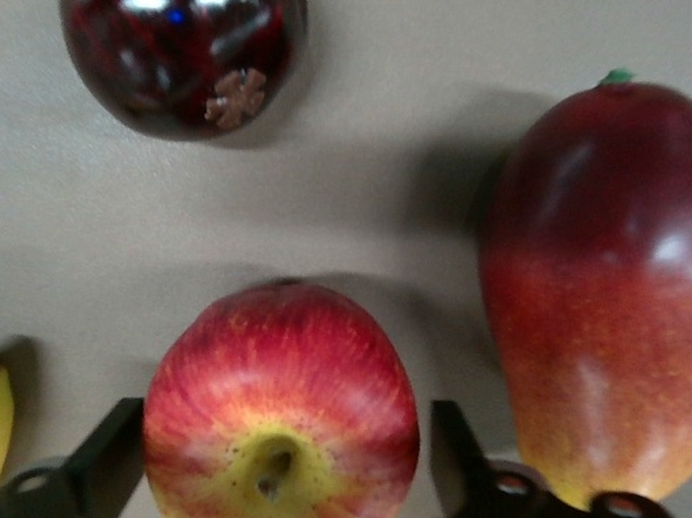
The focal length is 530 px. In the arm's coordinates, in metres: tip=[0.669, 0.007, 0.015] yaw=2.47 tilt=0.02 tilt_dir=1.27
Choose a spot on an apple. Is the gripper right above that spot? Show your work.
Apple: at (279, 419)
Spot straight below the gripper: (288, 433)
Gap right in the image ≈ 0.002 m
Gap up in the image ≈ 0.027 m
Image right, in the arm's axes = (cos(yaw), sin(yaw)) = (cos(2.47), sin(2.47)) = (-0.783, 0.622)
Image up, in the arm's axes = (-sin(yaw), cos(yaw)) = (-0.622, -0.783)
Move = gap right × image right + gap up × image up = 0.002 × (-0.783, 0.622) + 0.027 × (-0.622, -0.783) = (-0.018, -0.020) m
New position = tip + move = (0.669, 0.007) + (-0.018, -0.020) = (0.651, -0.013) m
Distance to move = √((-0.018)² + (-0.020)²) = 0.027 m
Lined up (within 0.02 m)? 0.027 ≥ 0.02, so no
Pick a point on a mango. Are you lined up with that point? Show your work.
Mango: at (616, 297)
Spot straight below the gripper: (288, 433)
Gap right in the image ≈ 0.078 m
Gap up in the image ≈ 0.051 m
Image right, in the arm's axes = (cos(yaw), sin(yaw)) = (cos(2.47), sin(2.47)) = (-0.783, 0.622)
Image up, in the arm's axes = (-sin(yaw), cos(yaw)) = (-0.622, -0.783)
Move = gap right × image right + gap up × image up = 0.078 × (-0.783, 0.622) + 0.051 × (-0.622, -0.783) = (-0.093, 0.009) m
New position = tip + move = (0.669, 0.007) + (-0.093, 0.009) = (0.576, 0.016) m
Distance to move = √((-0.093)² + 0.009²) = 0.093 m
Lined up (within 0.02 m)? 0.093 ≥ 0.02, so no
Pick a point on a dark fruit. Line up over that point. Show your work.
Dark fruit: at (182, 16)
Spot straight below the gripper: (288, 433)
Gap right in the image ≈ -0.017 m
Gap up in the image ≈ 0.115 m
Image right, in the arm's axes = (cos(yaw), sin(yaw)) = (cos(2.47), sin(2.47)) = (-0.783, 0.622)
Image up, in the arm's axes = (-sin(yaw), cos(yaw)) = (-0.622, -0.783)
Move = gap right × image right + gap up × image up = -0.017 × (-0.783, 0.622) + 0.115 × (-0.622, -0.783) = (-0.058, -0.101) m
New position = tip + move = (0.669, 0.007) + (-0.058, -0.101) = (0.611, -0.094) m
Distance to move = √((-0.058)² + (-0.101)²) = 0.116 m
Lined up before moving (within 0.02 m)? 0.116 ≥ 0.02, so no
